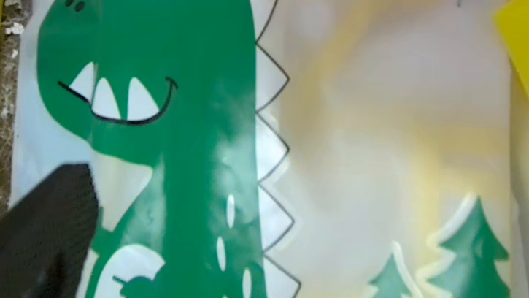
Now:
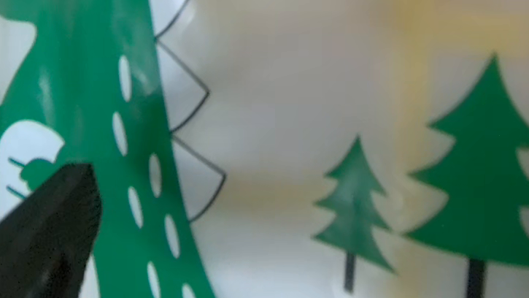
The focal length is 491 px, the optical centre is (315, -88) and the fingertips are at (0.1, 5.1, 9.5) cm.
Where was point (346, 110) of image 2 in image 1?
[385, 235]
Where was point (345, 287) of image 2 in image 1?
out of view
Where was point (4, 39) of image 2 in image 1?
[120, 178]
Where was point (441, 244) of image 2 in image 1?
out of view
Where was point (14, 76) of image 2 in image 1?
[128, 208]
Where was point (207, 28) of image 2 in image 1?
[296, 176]
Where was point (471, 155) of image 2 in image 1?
[466, 266]
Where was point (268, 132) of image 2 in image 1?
[333, 251]
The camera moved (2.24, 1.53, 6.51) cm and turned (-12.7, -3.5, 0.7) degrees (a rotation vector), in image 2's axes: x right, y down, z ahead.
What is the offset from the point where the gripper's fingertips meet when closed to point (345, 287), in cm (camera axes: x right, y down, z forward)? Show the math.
Match in image 1: out of view, so can't triangulate
Estimated depth ~ 9.1 cm
Right of the camera ~ 0.6 cm
Down from the camera ~ 6.5 cm
From the fingertips = (right, down, depth) - fingertips = (0.6, 6.5, 9.1) - (0.1, 5.1, 9.5) = (0.5, 1.4, -0.4) cm
Between the fingers? maybe
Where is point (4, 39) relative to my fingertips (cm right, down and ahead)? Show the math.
Match in image 1: (120, 178)
Lens distortion: small
With the camera's turn undone = (120, 178) rotated by (12.7, 3.5, -0.7) degrees = (171, 48)
Shift in x = 171 - 4 = 167 px
Pixels from centre = 171 - 315 = -144 px
Depth = (focal length * move right - pixels from centre * move ahead) / shift = (491 * 2.24 - (-144) * 6.51) / 167 = (1099.84 - (-937.44)) / 167 = 2037.28 / 167 = 12.2 cm
Right of the camera ~ -7.8 cm
Down from the camera ~ 3.0 cm
From the fingertips = (right, down, depth) - fingertips = (-7.8, 3.0, 12.2) - (0.1, 5.1, 9.5) = (-7.9, -2.1, 2.7) cm
Between the fingers? no
